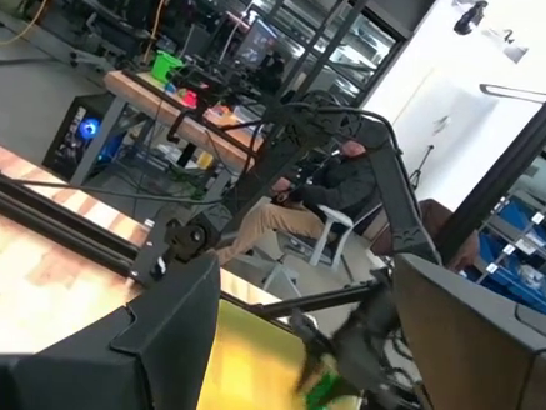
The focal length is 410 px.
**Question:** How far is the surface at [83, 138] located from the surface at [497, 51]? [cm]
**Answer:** 420.4 cm

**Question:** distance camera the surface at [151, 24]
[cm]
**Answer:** 394.2 cm

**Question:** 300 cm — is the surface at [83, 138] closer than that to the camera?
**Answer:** yes

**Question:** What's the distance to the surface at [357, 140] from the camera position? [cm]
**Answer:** 54.7 cm

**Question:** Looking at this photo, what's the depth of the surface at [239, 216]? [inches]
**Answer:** 25.3 in

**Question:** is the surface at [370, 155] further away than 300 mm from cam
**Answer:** yes

